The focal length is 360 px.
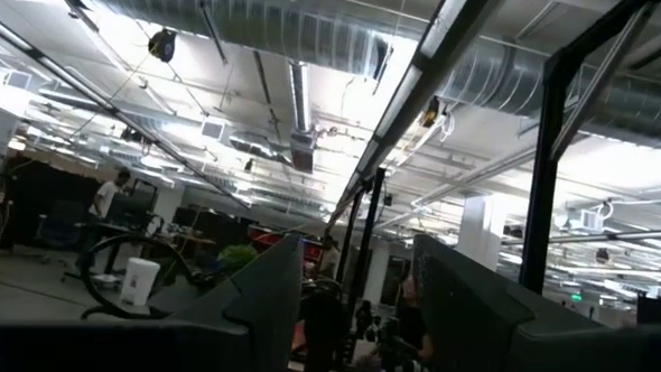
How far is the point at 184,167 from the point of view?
5649 millimetres

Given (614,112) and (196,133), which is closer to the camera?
(614,112)

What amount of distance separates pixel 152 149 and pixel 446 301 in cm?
619.8

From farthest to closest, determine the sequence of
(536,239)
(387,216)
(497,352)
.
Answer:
1. (387,216)
2. (536,239)
3. (497,352)

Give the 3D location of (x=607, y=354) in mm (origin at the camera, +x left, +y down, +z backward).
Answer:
(-32, 19, -41)

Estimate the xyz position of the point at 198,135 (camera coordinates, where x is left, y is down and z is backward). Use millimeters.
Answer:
(2008, -778, -5522)

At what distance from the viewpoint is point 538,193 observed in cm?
76.9

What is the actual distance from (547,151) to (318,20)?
1959 millimetres

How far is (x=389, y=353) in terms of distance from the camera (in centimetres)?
172.7

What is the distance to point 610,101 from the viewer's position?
2.527 metres

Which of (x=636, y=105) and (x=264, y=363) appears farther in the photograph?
(x=636, y=105)

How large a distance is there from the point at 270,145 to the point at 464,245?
322.0 centimetres

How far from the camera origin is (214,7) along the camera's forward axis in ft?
7.942

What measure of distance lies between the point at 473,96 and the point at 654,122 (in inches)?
50.13

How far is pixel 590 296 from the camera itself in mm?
4889

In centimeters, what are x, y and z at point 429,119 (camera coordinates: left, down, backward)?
(-105.0, -70.6, -384.4)

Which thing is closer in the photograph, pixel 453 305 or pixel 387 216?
pixel 453 305

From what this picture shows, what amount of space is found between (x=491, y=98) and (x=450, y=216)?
303.7cm

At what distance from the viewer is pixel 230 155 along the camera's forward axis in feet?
18.560

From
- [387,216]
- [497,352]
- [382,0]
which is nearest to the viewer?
[497,352]

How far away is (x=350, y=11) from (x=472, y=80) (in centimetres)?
96.5

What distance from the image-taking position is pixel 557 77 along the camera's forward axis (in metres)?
0.834

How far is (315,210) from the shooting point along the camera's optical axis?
569.5cm
